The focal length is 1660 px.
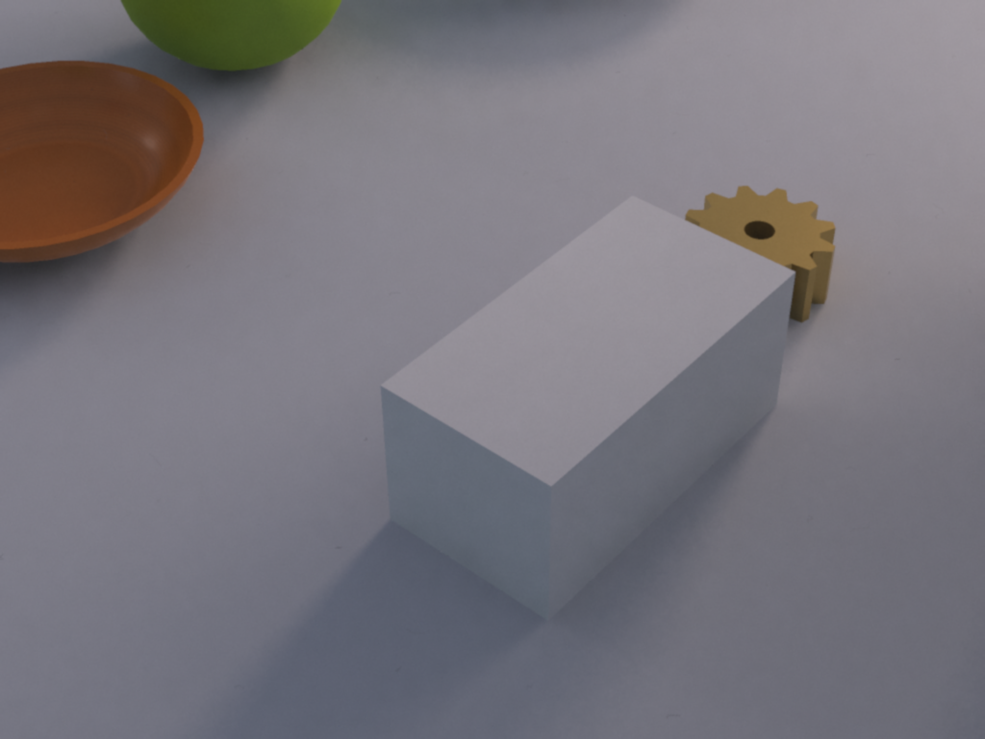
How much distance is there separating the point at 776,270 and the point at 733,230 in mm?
55

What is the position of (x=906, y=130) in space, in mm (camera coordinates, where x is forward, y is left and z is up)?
(513, -128, 74)

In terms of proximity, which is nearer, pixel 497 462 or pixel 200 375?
pixel 497 462

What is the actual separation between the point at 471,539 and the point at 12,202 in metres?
0.19

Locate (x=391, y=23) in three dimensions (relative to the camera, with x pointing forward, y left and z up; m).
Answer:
(0.564, 0.034, 0.118)

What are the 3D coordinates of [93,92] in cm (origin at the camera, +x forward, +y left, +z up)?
(50.8, 12.2, 8.5)

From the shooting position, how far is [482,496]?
0.36 meters

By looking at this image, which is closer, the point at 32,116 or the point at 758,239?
the point at 758,239

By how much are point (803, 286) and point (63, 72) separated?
0.23m

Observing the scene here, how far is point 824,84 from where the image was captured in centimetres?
53.3

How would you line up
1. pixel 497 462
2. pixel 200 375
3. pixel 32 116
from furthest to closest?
pixel 32 116
pixel 200 375
pixel 497 462

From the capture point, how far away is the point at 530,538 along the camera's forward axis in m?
0.36

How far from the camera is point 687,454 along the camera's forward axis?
1.279 feet

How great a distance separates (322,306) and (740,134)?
0.15m

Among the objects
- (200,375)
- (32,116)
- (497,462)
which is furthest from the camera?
(32,116)

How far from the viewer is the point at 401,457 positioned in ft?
1.23

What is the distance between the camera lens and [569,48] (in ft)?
1.81

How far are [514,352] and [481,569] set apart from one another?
0.05 m

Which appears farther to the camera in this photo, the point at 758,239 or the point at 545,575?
the point at 758,239

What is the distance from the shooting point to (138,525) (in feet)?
1.29

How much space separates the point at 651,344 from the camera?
1.226 feet

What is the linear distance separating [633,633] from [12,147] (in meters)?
0.26

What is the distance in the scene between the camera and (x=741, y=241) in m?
0.44
